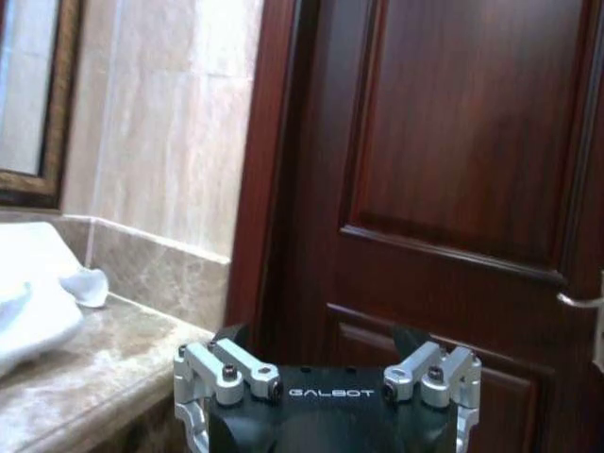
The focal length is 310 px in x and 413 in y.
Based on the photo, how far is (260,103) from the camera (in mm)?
615

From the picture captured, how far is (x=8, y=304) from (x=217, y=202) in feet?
1.148

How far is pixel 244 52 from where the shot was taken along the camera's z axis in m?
0.662

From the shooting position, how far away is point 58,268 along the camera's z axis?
21.29 inches

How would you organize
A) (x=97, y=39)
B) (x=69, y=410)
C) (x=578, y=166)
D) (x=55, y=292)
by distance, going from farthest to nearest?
(x=97, y=39) > (x=578, y=166) > (x=55, y=292) > (x=69, y=410)

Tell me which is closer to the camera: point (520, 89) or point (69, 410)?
point (69, 410)

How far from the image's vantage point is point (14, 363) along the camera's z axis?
0.371 metres

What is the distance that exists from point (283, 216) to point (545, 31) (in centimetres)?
58.1

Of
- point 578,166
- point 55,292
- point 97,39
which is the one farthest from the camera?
point 97,39

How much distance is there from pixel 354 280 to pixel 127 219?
521 mm

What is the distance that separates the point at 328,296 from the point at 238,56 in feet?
1.438

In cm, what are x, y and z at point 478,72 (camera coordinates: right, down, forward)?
(35.0, -24.0, 62.5)

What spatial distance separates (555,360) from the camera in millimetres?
573

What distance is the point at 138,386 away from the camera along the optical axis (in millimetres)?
429

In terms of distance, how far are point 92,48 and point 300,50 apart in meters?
0.480

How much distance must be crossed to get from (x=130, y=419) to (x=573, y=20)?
908 mm

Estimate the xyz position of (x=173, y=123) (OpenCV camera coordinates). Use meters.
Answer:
(-0.300, -0.180, 0.691)

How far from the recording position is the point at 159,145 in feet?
2.279

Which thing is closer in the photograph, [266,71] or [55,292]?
[55,292]

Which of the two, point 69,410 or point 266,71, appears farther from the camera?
point 266,71

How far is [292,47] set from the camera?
2.009 ft

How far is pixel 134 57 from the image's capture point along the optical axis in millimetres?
723

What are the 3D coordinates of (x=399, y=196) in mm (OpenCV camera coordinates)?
(197, -53, 655)
